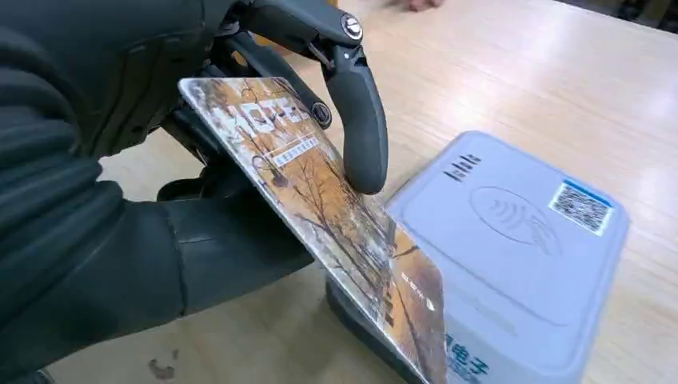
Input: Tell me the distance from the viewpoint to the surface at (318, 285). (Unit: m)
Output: 0.157 m
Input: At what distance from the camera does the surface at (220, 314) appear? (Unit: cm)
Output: 14.5 cm
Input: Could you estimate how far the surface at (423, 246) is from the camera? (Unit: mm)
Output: 136 mm
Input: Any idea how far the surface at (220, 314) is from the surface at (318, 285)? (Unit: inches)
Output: 1.7 in
